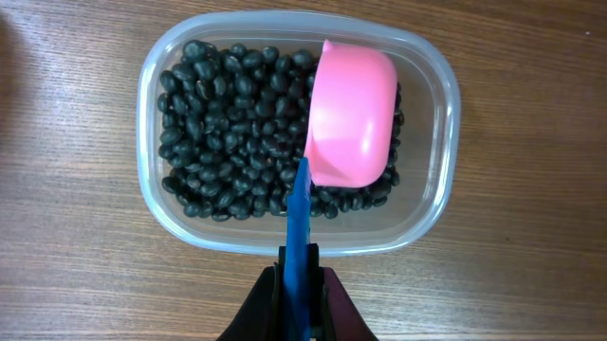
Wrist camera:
estimated width of the pink scoop = 4 centimetres
real length of the pink scoop = 7 centimetres
the pink scoop depth (from camera) = 14 centimetres
